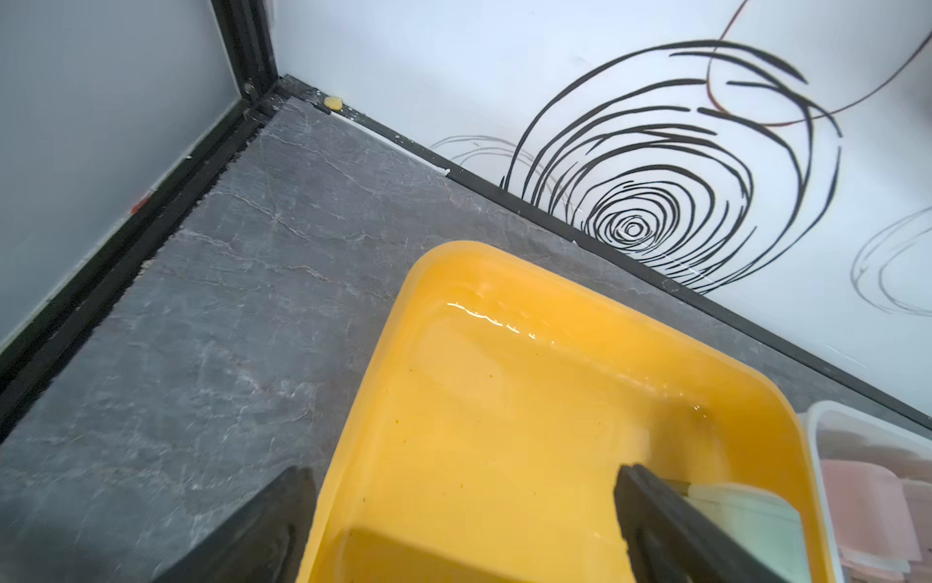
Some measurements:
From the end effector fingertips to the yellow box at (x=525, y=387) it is 20 centimeters.
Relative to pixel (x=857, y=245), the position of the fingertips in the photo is lower.
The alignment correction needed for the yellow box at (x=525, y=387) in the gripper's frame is 5 centimeters right and 11 centimeters down.
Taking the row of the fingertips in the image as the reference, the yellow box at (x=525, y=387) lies above it.
